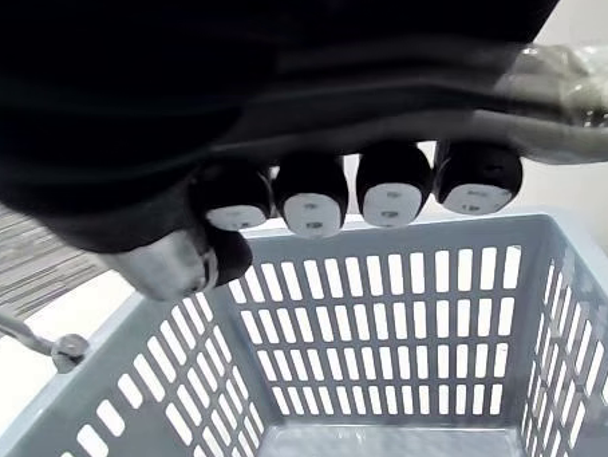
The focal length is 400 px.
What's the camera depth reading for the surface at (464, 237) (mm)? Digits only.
250

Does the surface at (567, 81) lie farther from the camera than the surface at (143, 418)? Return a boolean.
false

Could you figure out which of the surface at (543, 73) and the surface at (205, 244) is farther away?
surface at (205, 244)

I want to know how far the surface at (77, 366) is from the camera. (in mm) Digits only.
195

